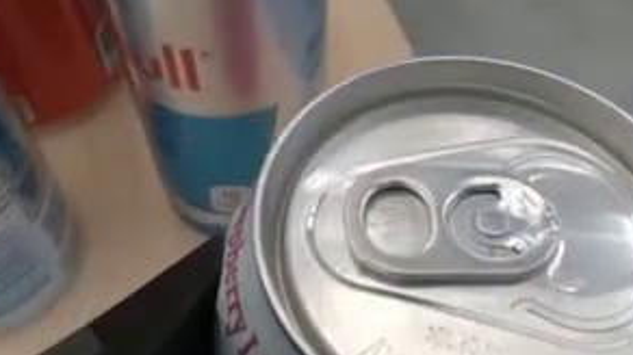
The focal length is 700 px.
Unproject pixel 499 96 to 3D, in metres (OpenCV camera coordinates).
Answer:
(0.026, -0.011, 0.096)

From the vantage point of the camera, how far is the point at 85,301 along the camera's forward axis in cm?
21.6

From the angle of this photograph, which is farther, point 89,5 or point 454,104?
point 89,5

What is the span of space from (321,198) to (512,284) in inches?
0.98

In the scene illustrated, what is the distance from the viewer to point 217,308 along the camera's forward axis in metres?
0.09

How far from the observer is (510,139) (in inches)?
3.63

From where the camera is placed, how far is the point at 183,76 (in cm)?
16.7

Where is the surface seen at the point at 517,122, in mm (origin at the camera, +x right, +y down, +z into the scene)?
(28, -8, 94)

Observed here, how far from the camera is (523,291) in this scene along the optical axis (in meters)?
0.08

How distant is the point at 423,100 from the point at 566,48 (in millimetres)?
1594

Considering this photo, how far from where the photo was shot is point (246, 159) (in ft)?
0.63

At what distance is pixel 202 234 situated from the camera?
0.749 ft

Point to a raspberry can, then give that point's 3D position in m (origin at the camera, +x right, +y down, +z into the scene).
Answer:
(473, 293), at (0.018, 0.013, 0.079)

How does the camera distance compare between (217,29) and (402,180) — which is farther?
(217,29)

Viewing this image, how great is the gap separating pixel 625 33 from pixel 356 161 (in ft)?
5.58

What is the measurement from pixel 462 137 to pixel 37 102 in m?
0.19

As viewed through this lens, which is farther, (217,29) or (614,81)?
(614,81)

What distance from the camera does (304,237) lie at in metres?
0.08
